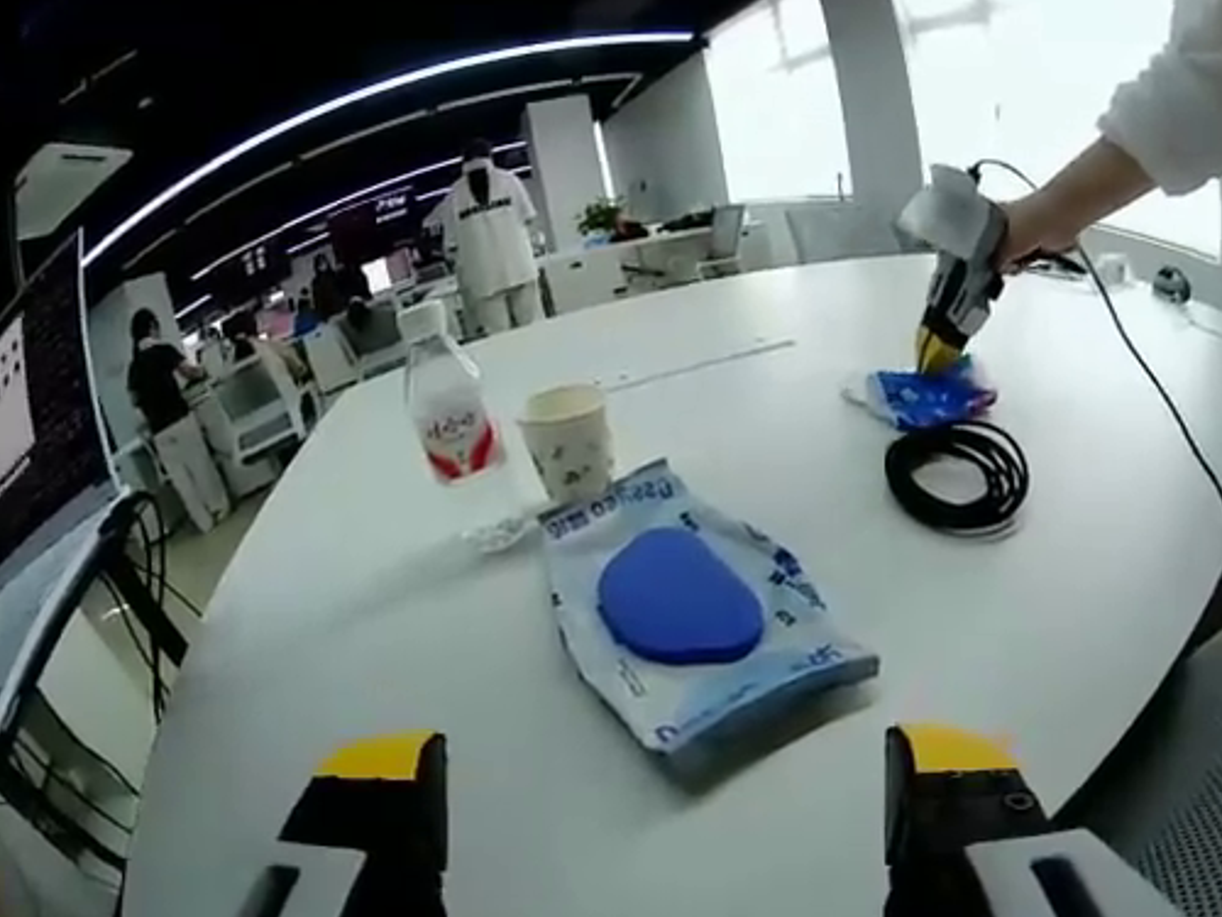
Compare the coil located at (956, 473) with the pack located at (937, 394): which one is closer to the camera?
coil

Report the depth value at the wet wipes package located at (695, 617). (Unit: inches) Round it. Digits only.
10

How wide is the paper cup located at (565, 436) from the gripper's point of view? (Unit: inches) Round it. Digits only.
2

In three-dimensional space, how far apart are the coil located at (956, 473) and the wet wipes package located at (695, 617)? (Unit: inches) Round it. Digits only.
9

